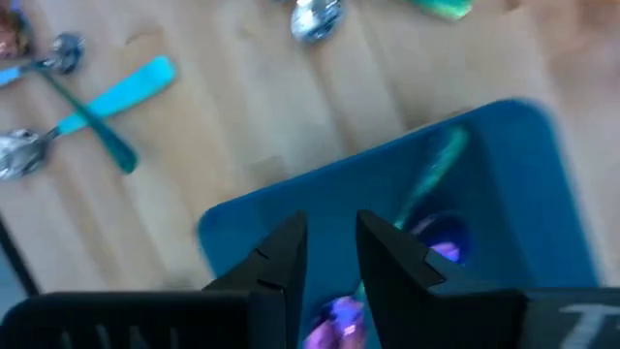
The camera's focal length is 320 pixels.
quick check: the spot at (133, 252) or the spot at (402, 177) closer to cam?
The spot at (402, 177)

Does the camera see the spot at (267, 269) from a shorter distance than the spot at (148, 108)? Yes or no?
Yes

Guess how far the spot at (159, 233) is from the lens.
26.6cm

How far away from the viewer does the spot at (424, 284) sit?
6.1cm

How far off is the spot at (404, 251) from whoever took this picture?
7.5cm

